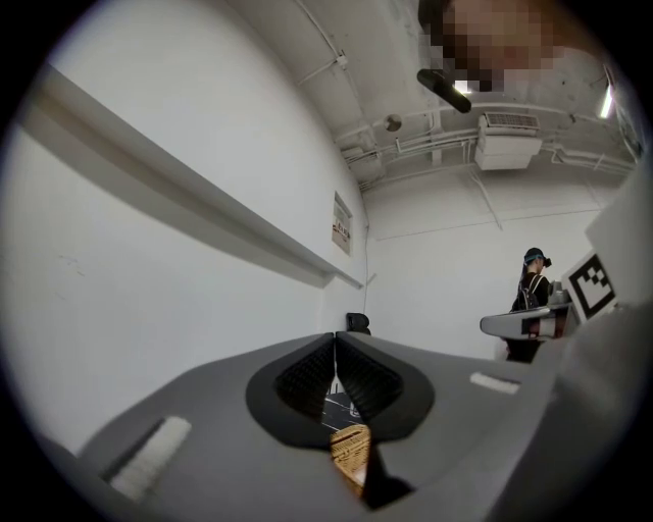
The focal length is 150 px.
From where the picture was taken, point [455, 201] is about 1.57 m away.
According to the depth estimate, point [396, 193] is 2.03 m from the camera.
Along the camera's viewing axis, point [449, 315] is 1.27 m out.
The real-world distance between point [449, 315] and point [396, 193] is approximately 1.73 m.
